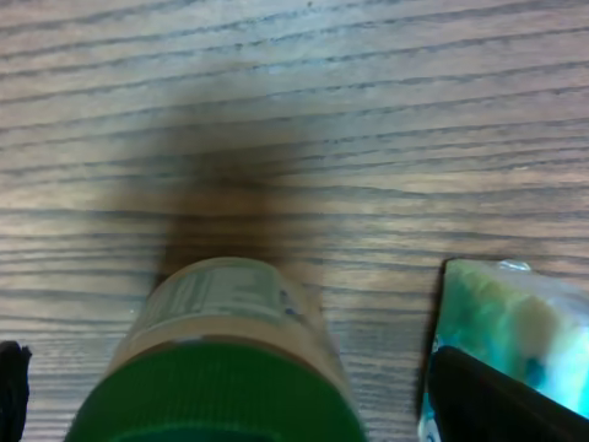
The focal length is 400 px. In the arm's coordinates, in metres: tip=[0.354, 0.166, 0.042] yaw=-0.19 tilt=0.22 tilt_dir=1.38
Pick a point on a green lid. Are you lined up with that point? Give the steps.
Green lid: at (225, 370)
Where the gripper would land: (238, 288)
Offset right in the image ≈ -0.003 m
Offset up in the image ≈ 0.014 m, ignoring height (the point only appears below the landing spot because of the viewpoint)
Image right, in the arm's axes = (cos(yaw), sin(yaw)) = (cos(-0.19), sin(-0.19)) = (0.982, -0.189)
Image up, in the arm's axes = (-sin(yaw), cos(yaw)) = (0.189, 0.982)
Move = offset right × image right + offset up × image up = -0.003 × (0.982, -0.189) + 0.014 × (0.189, 0.982) = (0.000, 0.014) m
Target = tip + move = (0.354, 0.166) + (0.000, 0.014) = (0.354, 0.180) m
Distance to move = √(0.000² + 0.014²) = 0.014 m
Lined up (within 0.02 m)? 0.014 < 0.02, so yes
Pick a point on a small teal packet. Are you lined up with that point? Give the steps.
Small teal packet: at (535, 332)
Where the gripper would land: (238, 288)
Offset right in the image ≈ 0.074 m
Offset up in the image ≈ 0.006 m, ignoring height (the point only appears below the landing spot because of the viewpoint)
Image right, in the arm's axes = (cos(yaw), sin(yaw)) = (cos(-0.19), sin(-0.19)) = (0.982, -0.189)
Image up, in the arm's axes = (-sin(yaw), cos(yaw)) = (0.189, 0.982)
Move = offset right × image right + offset up × image up = 0.074 × (0.982, -0.189) + 0.006 × (0.189, 0.982) = (0.074, -0.008) m
Target = tip + move = (0.354, 0.166) + (0.074, -0.008) = (0.428, 0.158) m
Distance to move = √(0.074² + (-0.008)²) = 0.074 m
Lined up (within 0.02 m)? 0.074 ≥ 0.02, so no
